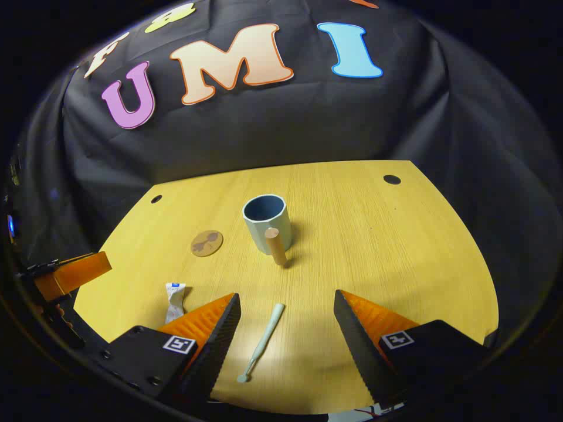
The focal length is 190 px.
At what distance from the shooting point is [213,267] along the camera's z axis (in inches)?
13.90

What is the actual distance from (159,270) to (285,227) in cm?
32.7

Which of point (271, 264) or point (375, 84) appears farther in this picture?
point (375, 84)

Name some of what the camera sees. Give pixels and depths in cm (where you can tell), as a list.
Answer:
- tube [174, 300]: 27.1 cm
- pale green toothbrush [263, 342]: 21.1 cm
- cup [266, 220]
- desktop [379, 246]: 31.1 cm

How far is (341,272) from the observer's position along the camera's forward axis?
290 mm

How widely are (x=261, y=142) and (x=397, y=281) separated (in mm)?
576

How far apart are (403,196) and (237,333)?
0.49 metres

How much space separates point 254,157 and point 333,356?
0.65 m

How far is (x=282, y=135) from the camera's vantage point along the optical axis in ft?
1.86

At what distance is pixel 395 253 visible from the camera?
290mm

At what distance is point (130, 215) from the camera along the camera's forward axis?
0.59 meters

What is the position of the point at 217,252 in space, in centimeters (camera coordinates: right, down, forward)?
(-13.9, 10.2, 38.4)

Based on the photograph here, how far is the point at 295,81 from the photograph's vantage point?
439 mm

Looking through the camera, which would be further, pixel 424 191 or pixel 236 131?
pixel 236 131

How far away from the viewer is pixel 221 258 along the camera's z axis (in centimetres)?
37.1

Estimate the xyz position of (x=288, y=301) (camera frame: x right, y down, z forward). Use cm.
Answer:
(1.1, 16.3, 26.9)

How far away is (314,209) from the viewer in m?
0.43

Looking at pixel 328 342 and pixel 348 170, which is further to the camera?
pixel 348 170
